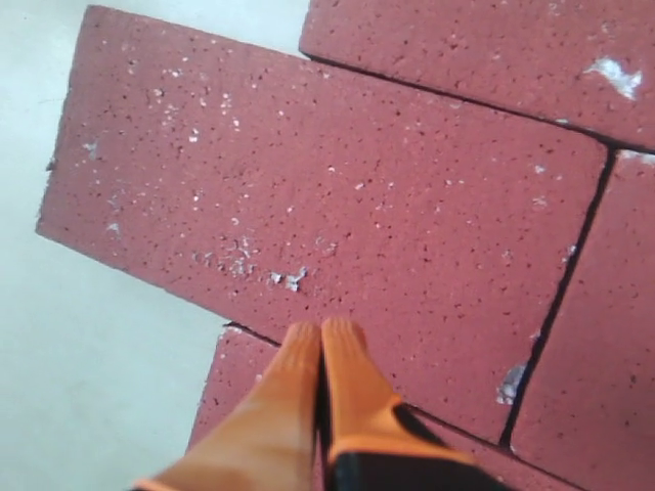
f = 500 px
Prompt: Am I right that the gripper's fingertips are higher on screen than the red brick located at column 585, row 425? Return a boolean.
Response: True

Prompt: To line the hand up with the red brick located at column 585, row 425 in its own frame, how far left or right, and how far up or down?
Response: Right by 9.3 cm, down by 5.8 cm

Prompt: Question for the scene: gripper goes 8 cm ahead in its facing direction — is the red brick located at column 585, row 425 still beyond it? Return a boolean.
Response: False

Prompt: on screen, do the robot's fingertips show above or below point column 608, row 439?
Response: Above

